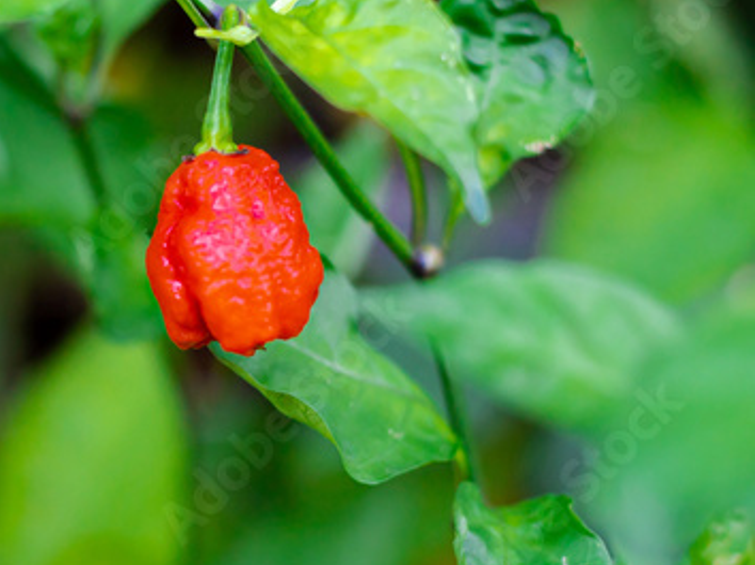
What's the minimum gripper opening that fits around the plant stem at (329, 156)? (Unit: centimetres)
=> 0.4 cm
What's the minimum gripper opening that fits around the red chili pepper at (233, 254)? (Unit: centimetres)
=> 3.7 cm
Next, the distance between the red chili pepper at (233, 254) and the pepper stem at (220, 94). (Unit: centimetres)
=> 3.3 cm
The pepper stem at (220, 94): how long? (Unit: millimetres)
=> 27 mm
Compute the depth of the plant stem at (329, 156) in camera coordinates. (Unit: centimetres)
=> 34.5 cm
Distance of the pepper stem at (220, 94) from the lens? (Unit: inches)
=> 12.8 in
